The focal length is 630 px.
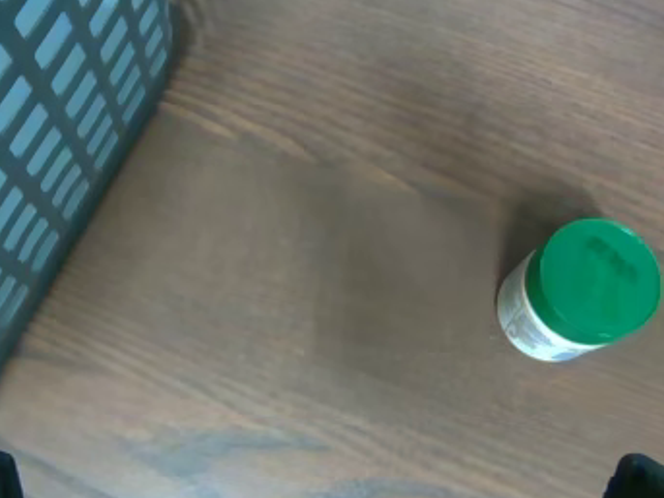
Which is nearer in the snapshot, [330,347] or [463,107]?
[330,347]

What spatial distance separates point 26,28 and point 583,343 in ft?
1.026

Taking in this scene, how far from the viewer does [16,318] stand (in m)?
0.364

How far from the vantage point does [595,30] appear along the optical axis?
19.30 inches

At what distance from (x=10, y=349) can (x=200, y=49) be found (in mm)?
250

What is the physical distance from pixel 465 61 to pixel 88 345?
0.335m

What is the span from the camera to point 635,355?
0.410 m

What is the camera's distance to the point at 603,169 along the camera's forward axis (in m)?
0.452

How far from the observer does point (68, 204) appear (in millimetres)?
362

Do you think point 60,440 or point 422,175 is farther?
point 422,175

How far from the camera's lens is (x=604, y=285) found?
0.336 metres

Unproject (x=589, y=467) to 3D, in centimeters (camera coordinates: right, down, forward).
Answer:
(15.8, 13.4, 38.6)

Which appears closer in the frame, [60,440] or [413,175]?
[60,440]

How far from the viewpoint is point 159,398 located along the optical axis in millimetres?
387

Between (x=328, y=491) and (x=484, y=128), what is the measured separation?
0.887 ft

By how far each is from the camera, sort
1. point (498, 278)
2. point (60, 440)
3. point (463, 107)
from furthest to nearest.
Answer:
point (463, 107) → point (498, 278) → point (60, 440)

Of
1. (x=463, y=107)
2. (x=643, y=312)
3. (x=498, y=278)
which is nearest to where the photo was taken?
(x=643, y=312)

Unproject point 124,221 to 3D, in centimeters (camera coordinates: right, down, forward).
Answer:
(-14.1, -1.8, 42.2)

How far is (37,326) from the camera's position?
0.396 metres

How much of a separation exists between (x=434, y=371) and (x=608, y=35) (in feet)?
0.965

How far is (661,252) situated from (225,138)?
0.310 metres

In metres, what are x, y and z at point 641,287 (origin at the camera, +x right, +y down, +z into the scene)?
(0.163, 0.021, 0.336)

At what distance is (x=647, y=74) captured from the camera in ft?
1.572
